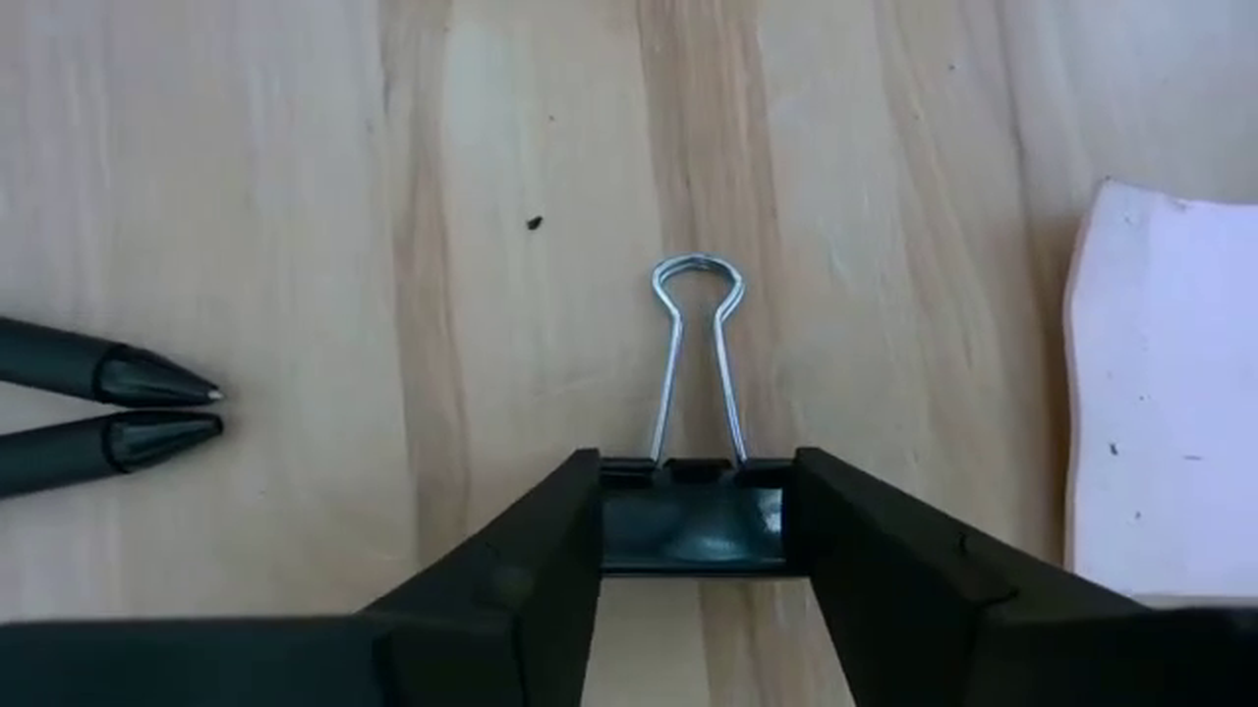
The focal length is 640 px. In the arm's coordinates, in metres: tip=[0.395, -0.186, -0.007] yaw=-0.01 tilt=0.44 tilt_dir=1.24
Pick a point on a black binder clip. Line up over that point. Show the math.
Black binder clip: at (692, 525)
Going straight down, the gripper lands at: (693, 470)
Offset right in the picture ≈ -0.002 m
Offset up in the picture ≈ -0.008 m
Picture right, in the arm's axes = (cos(yaw), sin(yaw)) = (cos(-0.01), sin(-0.01)) = (1.000, -0.010)
Picture up, in the arm's axes = (-sin(yaw), cos(yaw)) = (0.010, 1.000)
Move = offset right · picture right + offset up · picture up = -0.002 · (1.000, -0.010) + (-0.008) · (0.010, 1.000) = (-0.002, -0.008) m
Goal = tip + move = (0.395, -0.186) + (-0.002, -0.008) = (0.393, -0.194) m
Distance to move = √((-0.002)² + (-0.008)²) = 0.008 m
Lined up to begin with (within 0.02 m)? 0.008 < 0.02, so yes
